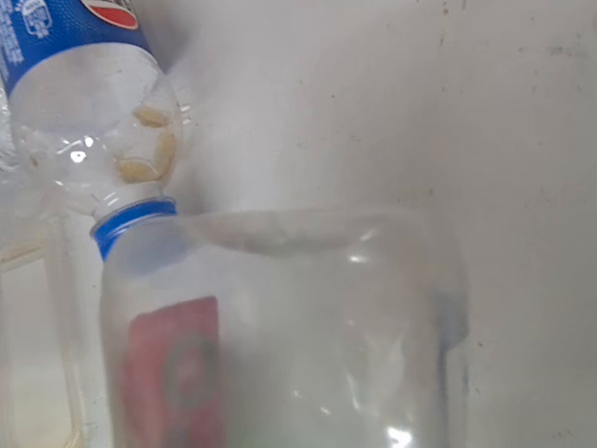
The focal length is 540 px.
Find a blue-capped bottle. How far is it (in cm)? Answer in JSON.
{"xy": [91, 94], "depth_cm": 18.8}
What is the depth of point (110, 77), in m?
0.190
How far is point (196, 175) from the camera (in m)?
0.220
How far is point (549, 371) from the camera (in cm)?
16.9
